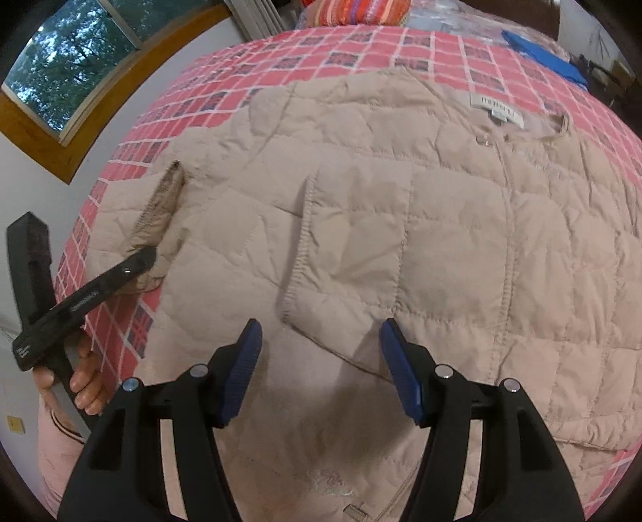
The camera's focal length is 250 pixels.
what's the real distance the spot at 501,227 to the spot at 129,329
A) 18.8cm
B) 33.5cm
B) 33.5cm
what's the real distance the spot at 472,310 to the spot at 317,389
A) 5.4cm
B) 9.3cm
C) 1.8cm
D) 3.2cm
B) 9.3cm
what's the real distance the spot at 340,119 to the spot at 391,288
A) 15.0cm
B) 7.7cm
A) 15.0cm
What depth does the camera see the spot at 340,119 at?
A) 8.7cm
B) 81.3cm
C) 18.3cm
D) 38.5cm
C) 18.3cm
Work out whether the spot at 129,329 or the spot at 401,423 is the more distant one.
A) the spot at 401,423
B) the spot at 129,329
B) the spot at 129,329
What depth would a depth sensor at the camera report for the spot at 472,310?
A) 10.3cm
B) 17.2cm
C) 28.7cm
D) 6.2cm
A) 10.3cm
